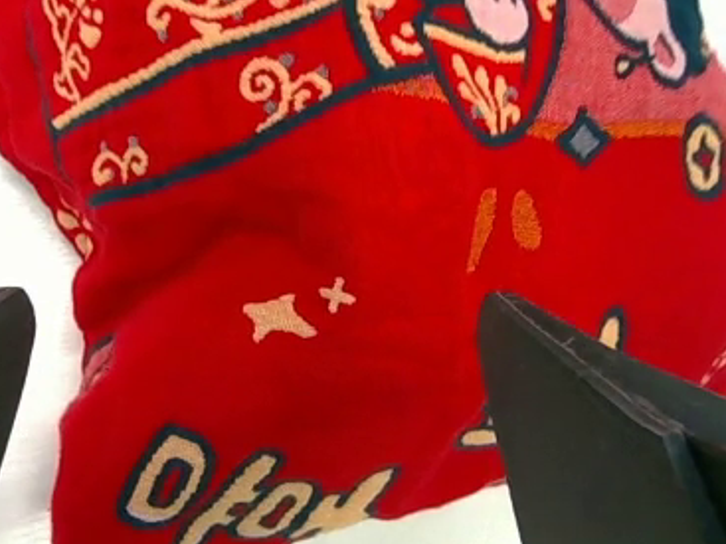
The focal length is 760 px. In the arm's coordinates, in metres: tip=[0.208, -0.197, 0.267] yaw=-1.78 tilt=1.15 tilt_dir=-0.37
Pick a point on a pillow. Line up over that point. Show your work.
Pillow: pixel (341, 56)
Where the gripper would land: (155, 327)
Offset right in the picture ≈ 0.042 m
Offset up in the picture ≈ 0.080 m
Picture right, in the arm's axes = (cos(yaw), sin(yaw)) = (cos(-1.78), sin(-1.78)) = (-0.208, -0.978)
Picture up, in the arm's axes = (-sin(yaw), cos(yaw)) = (0.978, -0.208)
Move = offset right × picture right + offset up × picture up = 0.042 × (-0.208, -0.978) + 0.080 × (0.978, -0.208) = (0.070, -0.058) m
New position = tip + move = (0.208, -0.197) + (0.070, -0.058) = (0.278, -0.255) m
Length of the move = √(0.070² + (-0.058)²) = 0.091 m
Already lined up (within 0.02 m)? 0.091 ≥ 0.02, so no
